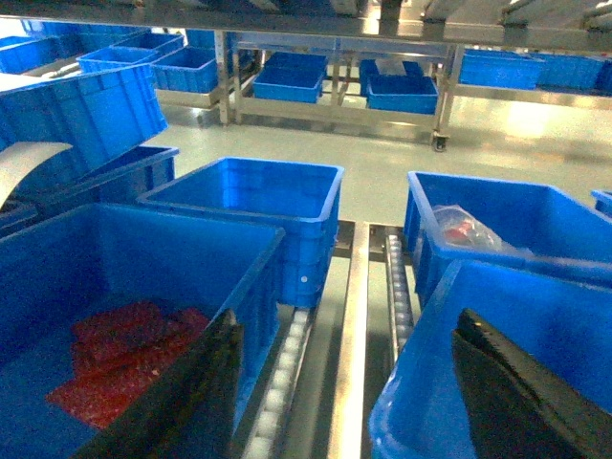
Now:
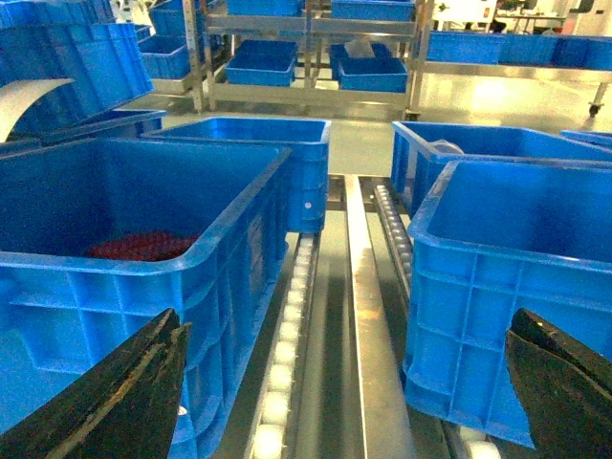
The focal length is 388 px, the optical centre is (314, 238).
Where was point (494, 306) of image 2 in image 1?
out of view
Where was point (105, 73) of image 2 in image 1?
[115, 121]
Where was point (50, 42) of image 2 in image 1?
[56, 100]
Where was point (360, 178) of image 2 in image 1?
[373, 226]
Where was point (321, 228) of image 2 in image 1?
[319, 298]
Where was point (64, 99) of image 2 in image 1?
[67, 155]
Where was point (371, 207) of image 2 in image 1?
[381, 256]
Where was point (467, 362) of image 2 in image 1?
out of view
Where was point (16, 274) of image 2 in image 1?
out of view
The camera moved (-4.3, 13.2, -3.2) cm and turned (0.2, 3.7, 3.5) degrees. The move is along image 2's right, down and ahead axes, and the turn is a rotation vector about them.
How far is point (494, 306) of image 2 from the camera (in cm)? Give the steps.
In image 1: out of view, so can't triangulate
Depth by eye ≈ 27.4 cm
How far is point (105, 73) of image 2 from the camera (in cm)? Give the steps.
In image 1: (115, 121)
Lens distortion: small
Without the rotation = (115, 121) rotated by (-0.2, -3.7, -3.5) degrees = (75, 132)
Disparity in y = 132 - 73 = 59 px
Pixels from centre = 132 - 238 = -106 px
Depth = (focal length · move down - pixels from centre · move ahead) / disparity = (388 · 13.2 - (-106) · (-3.2)) / 59 = (5121.6 - 339.2) / 59 = 4782.4 / 59 = 81.1 cm
